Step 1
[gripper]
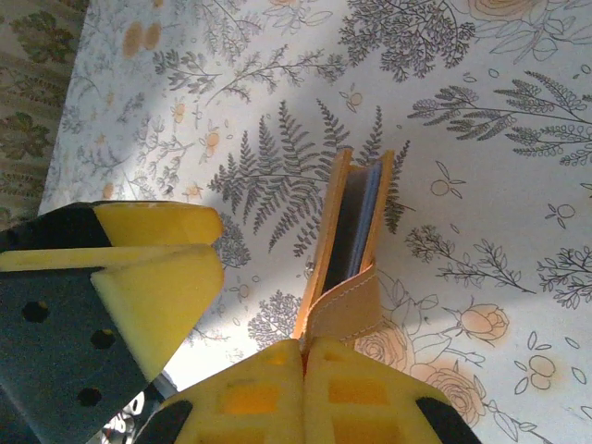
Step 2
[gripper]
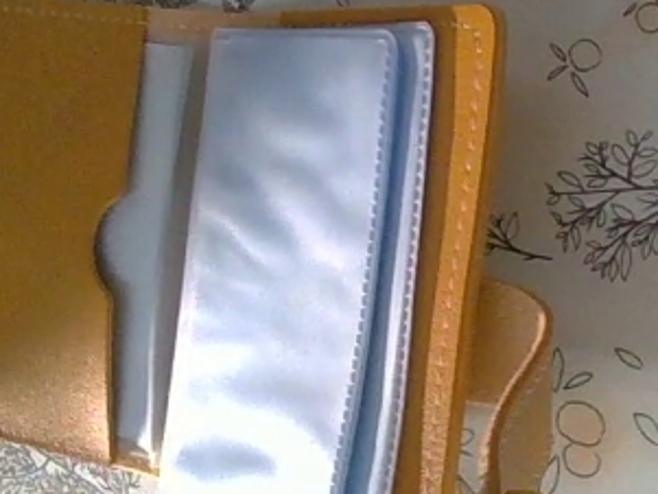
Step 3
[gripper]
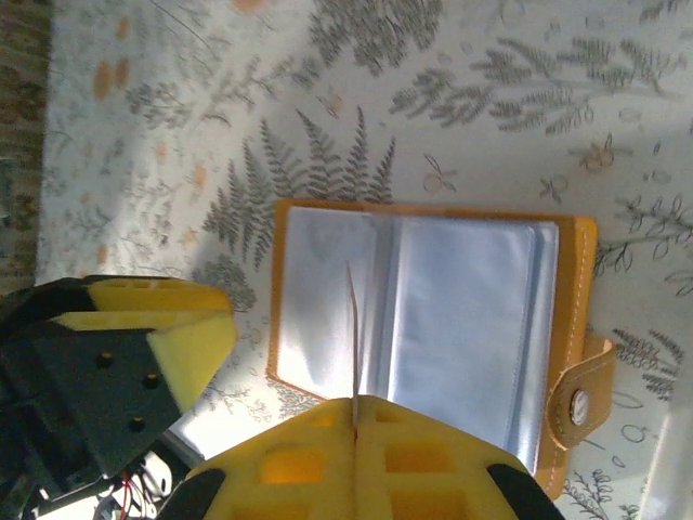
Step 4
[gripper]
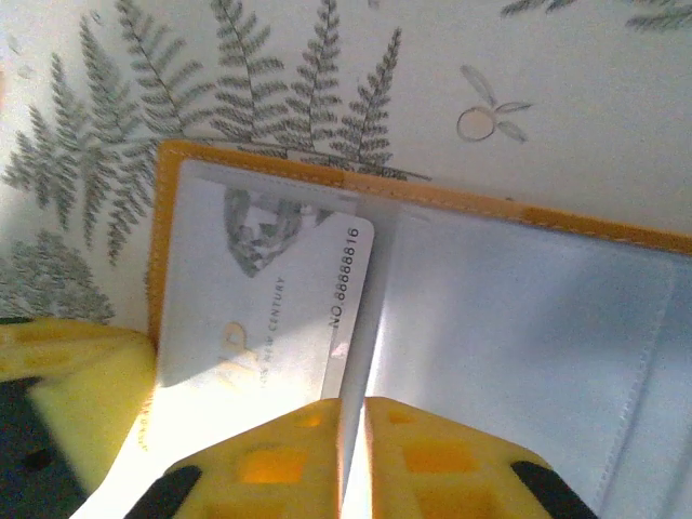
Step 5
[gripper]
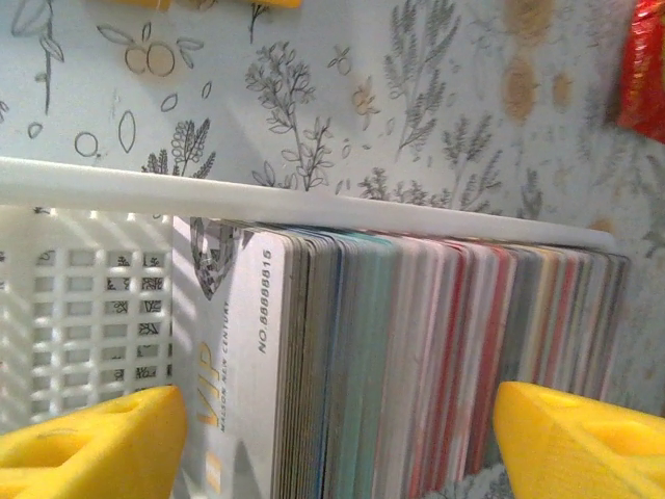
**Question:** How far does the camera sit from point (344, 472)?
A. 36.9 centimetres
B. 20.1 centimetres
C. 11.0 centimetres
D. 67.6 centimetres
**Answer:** C. 11.0 centimetres

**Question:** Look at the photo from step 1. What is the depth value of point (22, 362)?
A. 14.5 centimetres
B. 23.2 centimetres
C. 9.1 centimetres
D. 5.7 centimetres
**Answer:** C. 9.1 centimetres

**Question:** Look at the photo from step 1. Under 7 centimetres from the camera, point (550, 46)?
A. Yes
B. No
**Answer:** B. No

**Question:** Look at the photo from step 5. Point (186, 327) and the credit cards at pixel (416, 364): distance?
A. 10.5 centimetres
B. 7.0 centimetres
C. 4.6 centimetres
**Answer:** B. 7.0 centimetres

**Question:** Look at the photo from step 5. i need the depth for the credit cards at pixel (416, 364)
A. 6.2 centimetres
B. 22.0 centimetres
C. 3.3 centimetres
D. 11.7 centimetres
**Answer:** D. 11.7 centimetres

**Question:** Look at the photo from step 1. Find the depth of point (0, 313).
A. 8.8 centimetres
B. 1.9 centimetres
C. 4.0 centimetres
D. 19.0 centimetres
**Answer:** A. 8.8 centimetres

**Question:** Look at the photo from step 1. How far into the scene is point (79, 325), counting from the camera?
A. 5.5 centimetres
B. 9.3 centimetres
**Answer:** B. 9.3 centimetres

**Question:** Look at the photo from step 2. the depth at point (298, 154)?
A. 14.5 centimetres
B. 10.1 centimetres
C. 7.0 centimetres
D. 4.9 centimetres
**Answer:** A. 14.5 centimetres

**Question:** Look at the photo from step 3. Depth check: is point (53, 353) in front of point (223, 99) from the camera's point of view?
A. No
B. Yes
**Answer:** B. Yes

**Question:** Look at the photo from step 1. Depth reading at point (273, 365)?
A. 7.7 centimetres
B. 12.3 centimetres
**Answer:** A. 7.7 centimetres

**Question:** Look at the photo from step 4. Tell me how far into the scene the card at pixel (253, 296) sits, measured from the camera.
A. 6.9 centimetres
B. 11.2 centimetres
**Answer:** B. 11.2 centimetres

